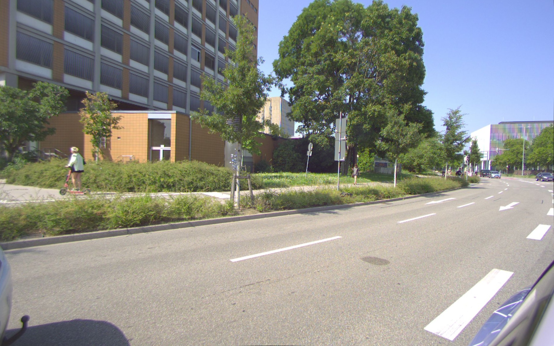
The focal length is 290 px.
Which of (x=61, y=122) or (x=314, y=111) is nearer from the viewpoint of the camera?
(x=61, y=122)

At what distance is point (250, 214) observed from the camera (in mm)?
8688

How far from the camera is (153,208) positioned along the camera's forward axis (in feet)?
24.1

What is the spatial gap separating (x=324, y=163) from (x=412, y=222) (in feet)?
105

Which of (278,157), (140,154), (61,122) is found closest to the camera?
(140,154)

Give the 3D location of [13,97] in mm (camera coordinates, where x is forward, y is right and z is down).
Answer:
(19667, -17872, -4766)

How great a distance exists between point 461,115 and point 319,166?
64.4 feet

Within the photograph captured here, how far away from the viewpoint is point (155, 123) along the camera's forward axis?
22.9 m

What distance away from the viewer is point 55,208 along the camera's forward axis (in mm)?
6007

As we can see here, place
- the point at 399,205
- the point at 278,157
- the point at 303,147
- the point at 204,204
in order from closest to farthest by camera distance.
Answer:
1. the point at 204,204
2. the point at 399,205
3. the point at 278,157
4. the point at 303,147

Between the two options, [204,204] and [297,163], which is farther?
[297,163]

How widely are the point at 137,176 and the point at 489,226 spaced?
13.7 meters

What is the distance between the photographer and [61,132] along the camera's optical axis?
2447 cm

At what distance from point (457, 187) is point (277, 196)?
20.4 m

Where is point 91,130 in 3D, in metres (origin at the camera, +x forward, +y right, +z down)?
(16.04, -10.15, -2.10)

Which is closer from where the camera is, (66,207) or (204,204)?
(66,207)

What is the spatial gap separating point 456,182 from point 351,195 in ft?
52.5

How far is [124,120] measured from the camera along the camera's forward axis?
2257 centimetres

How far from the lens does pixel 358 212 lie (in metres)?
10.3

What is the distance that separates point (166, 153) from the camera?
79.5 feet

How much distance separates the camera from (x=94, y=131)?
1609 centimetres

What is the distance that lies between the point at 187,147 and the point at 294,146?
16597 millimetres

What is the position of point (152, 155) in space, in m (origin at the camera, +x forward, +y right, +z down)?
(22.77, -9.57, -1.09)
